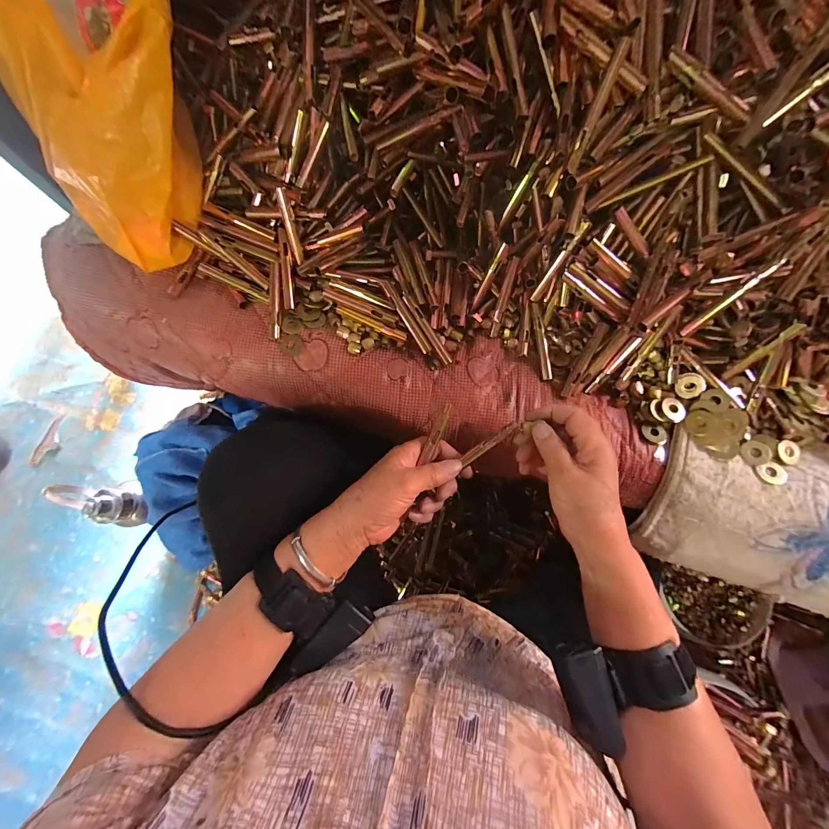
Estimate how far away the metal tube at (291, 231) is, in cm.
36.6
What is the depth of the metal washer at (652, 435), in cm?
36.8
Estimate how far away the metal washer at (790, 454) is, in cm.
35.5
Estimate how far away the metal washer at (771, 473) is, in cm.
34.8
